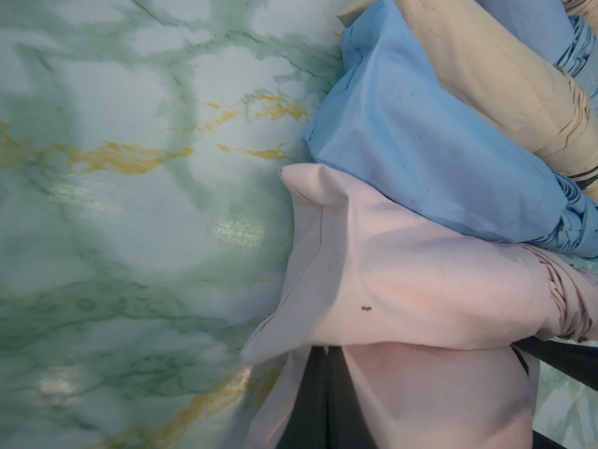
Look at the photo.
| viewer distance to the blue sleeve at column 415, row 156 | 4.5 in |
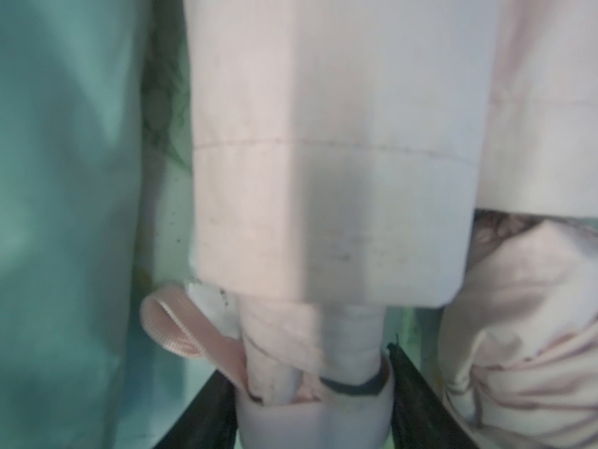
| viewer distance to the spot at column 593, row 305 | 2.6 in |
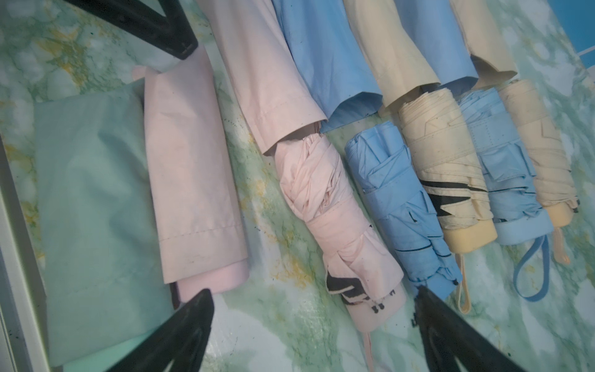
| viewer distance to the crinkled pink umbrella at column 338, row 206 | 6.6 in |
